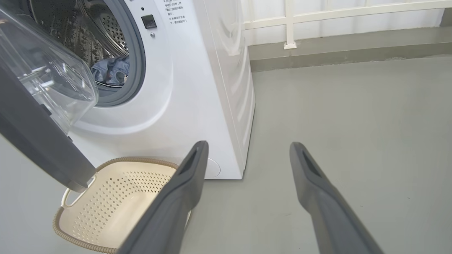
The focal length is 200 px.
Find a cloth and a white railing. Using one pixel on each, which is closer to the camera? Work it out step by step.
Cloth: pixel (109, 69), depth: about 52.9 cm
White railing: pixel (448, 2), depth: about 91.2 cm
Depths: 52.9 < 91.2
Answer: cloth
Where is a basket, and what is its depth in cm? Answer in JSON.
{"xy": [94, 222], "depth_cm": 53.0}
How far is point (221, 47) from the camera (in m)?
0.433
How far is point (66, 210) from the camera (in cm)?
47.4
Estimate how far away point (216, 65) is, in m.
0.410
